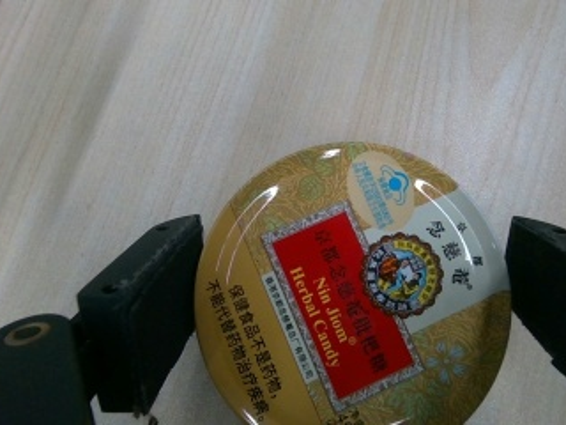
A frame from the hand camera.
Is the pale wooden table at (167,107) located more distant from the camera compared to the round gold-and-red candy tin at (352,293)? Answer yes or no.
Yes
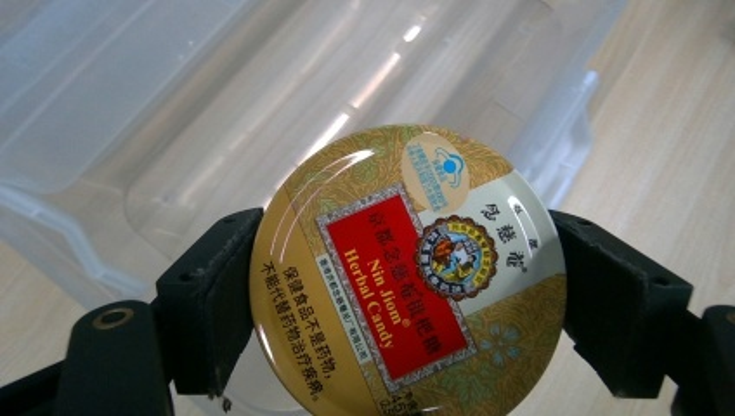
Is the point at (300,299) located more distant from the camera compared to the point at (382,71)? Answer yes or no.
No
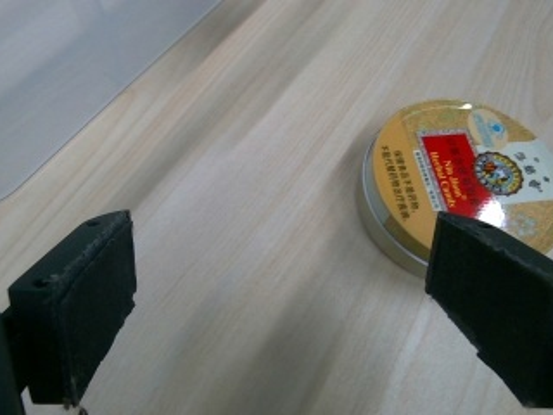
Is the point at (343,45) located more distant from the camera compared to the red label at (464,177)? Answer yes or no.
Yes
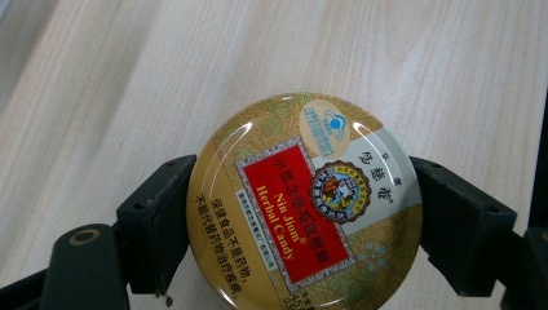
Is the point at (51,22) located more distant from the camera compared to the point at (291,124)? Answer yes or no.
Yes
